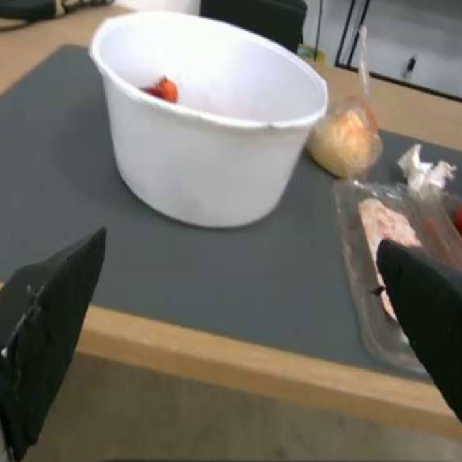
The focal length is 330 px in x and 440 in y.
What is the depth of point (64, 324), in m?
0.094
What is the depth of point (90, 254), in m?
0.111
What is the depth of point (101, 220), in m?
0.294
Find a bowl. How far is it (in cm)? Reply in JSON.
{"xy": [209, 136], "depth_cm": 24.6}
